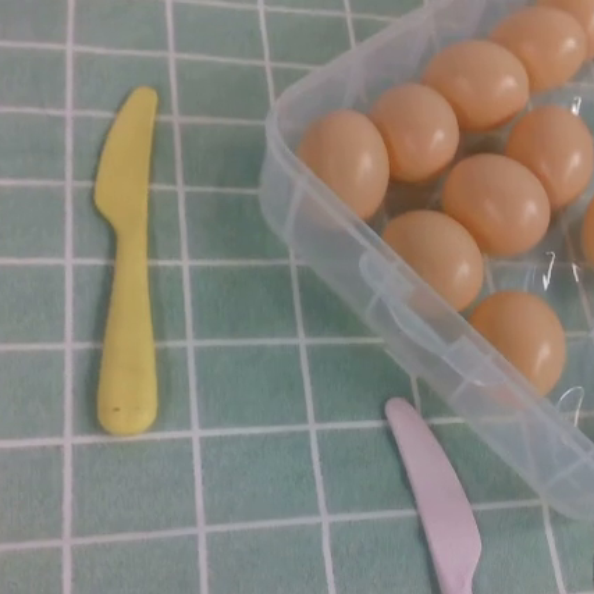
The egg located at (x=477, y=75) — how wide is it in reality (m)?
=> Something like 0.038 m.
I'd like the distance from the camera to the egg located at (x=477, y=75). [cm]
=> That's 39.9 cm.
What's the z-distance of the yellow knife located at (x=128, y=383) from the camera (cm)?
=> 32.8 cm or so.
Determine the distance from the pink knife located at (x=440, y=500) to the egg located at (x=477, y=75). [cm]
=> 19.9 cm or so.
